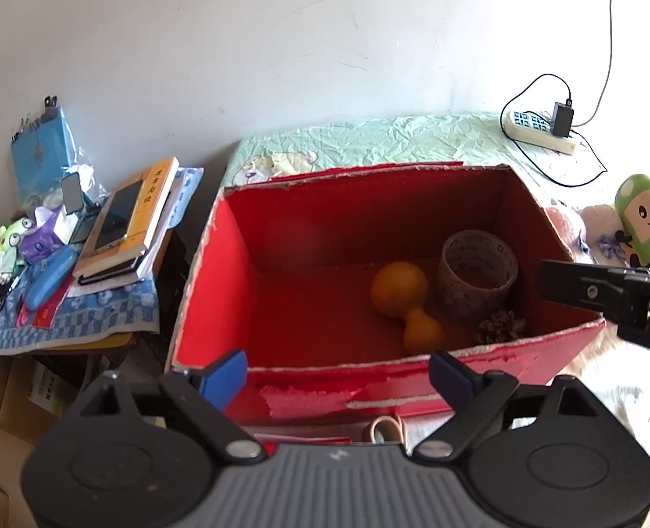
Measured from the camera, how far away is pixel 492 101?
0.588m

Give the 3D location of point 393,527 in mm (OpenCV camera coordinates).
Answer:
(10, 41, 38)

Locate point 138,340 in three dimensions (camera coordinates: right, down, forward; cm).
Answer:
(-25.3, 10.1, 38.0)

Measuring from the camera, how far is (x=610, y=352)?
0.256m

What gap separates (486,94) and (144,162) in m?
0.787

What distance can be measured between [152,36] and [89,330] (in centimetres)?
54.8

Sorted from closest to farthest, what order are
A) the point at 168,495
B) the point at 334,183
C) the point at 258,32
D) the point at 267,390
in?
the point at 168,495 → the point at 267,390 → the point at 334,183 → the point at 258,32

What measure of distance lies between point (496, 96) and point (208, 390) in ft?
2.483

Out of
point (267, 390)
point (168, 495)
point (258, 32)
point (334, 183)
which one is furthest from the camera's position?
point (258, 32)

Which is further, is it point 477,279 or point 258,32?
point 258,32

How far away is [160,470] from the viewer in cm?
4.8

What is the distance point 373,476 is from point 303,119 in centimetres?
69.6

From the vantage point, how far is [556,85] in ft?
1.736

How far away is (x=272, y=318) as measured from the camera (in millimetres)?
346

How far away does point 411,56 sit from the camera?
20.61 inches

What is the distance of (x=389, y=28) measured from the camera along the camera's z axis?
1.578ft

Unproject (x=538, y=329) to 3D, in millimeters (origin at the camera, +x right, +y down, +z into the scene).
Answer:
(186, 56, 237)

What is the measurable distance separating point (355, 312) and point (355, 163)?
302 mm

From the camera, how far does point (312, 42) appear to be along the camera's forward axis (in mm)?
527

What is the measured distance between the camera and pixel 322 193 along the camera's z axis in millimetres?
304

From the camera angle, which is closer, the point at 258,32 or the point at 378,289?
the point at 378,289

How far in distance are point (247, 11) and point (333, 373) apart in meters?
0.633

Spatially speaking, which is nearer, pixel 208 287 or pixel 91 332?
pixel 208 287
